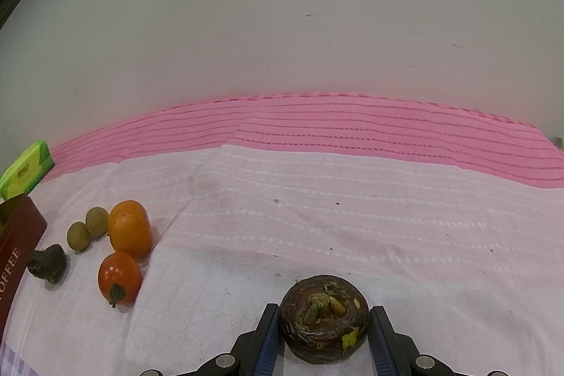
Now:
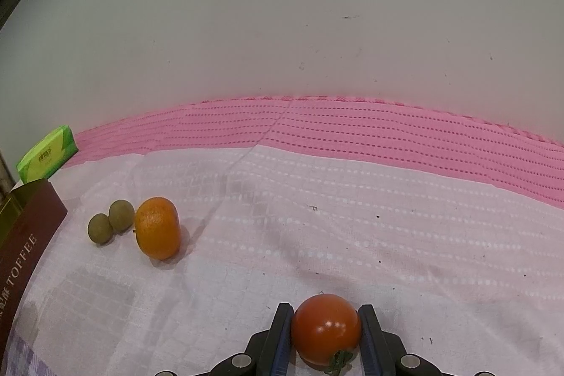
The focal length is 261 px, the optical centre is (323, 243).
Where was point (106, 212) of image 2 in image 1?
[83, 220]
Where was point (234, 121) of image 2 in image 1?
[204, 124]
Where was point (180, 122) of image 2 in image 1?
[152, 128]
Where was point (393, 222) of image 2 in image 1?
[354, 208]
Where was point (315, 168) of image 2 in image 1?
[279, 163]
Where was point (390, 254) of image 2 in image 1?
[350, 239]
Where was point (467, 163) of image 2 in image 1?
[432, 148]
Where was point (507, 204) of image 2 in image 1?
[474, 185]
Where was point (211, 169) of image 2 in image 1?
[181, 171]
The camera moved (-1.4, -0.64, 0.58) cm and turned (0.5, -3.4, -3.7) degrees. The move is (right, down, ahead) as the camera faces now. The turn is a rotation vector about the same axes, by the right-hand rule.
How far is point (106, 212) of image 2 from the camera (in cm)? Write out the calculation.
In image 1: (83, 220)
Lens distortion: too large to triangulate
Depth by eye ≈ 18.2 cm
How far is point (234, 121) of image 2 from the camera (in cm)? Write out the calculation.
In image 1: (204, 124)
Lens distortion: too large to triangulate
Depth by eye ≈ 27.9 cm
